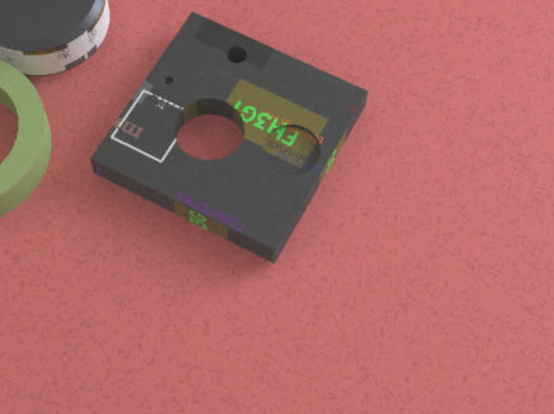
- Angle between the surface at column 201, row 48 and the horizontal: 0°
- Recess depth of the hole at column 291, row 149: 0.4 cm
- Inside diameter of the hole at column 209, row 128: 4.2 cm
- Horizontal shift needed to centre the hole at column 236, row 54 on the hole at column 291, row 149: 7.4 cm
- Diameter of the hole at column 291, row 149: 3.4 cm
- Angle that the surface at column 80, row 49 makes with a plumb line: 0°
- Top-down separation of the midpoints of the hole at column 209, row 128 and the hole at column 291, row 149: 5.0 cm
